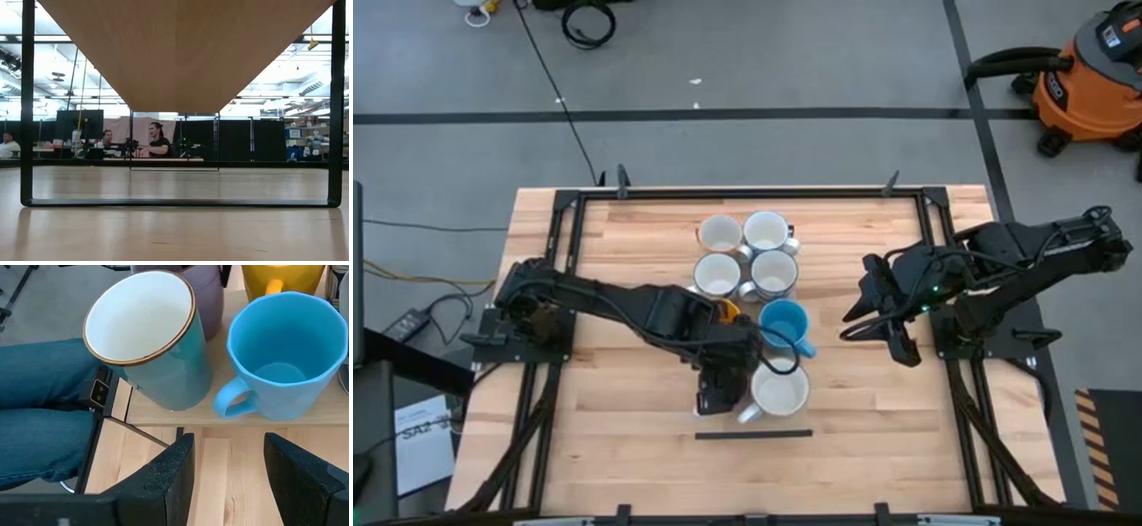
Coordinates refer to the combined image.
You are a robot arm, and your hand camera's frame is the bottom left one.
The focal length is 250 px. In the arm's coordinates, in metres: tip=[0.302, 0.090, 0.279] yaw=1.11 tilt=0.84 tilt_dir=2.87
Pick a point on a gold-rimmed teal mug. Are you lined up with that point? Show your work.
Gold-rimmed teal mug: at (153, 345)
Spot straight below the gripper: (257, 498)
Gap right in the picture ≈ -0.061 m
Gap up in the picture ≈ 0.090 m
Picture right, in the arm's axes = (cos(yaw), sin(yaw)) = (cos(1.11), sin(1.11)) = (0.445, 0.896)
Picture up, in the arm's axes = (-sin(yaw), cos(yaw)) = (-0.896, 0.445)
Move = gap right × picture right + gap up × picture up = -0.061 × (0.445, 0.896) + 0.090 × (-0.896, 0.445) = (-0.108, -0.015) m
Goal = tip + move = (0.302, 0.090) + (-0.108, -0.015) = (0.194, 0.075) m
Length of the move = √((-0.108)² + (-0.015)²) = 0.109 m
Lined up (within 0.02 m)? 0.109 ≥ 0.02, so no
